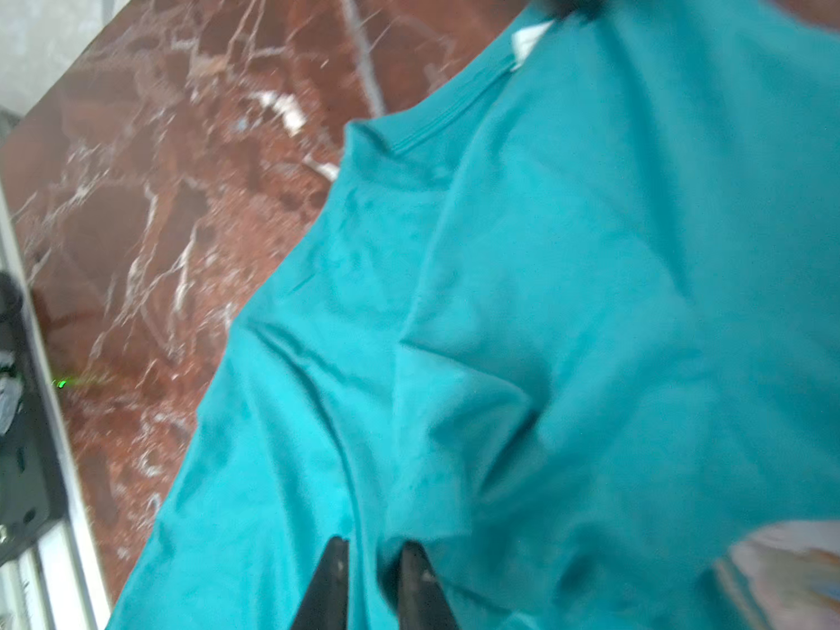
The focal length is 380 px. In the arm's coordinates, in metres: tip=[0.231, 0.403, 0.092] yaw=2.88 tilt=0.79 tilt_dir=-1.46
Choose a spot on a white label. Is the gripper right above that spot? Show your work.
White label: at (528, 38)
Spot straight below the gripper: (374, 545)
Offset right in the picture ≈ 0.061 m
Offset up in the picture ≈ 0.204 m
Picture right, in the arm's axes = (cos(yaw), sin(yaw)) = (cos(2.88), sin(2.88)) = (-0.966, 0.259)
Picture up, in the arm's axes = (-sin(yaw), cos(yaw)) = (-0.259, -0.966)
Move = offset right × picture right + offset up × picture up = 0.061 × (-0.966, 0.259) + 0.204 × (-0.259, -0.966) = (-0.112, -0.181) m
Goal = tip + move = (0.231, 0.403) + (-0.112, -0.181) = (0.119, 0.222) m
Distance to move = √((-0.112)² + (-0.181)²) = 0.213 m
Lined up (within 0.02 m)? 0.213 ≥ 0.02, so no
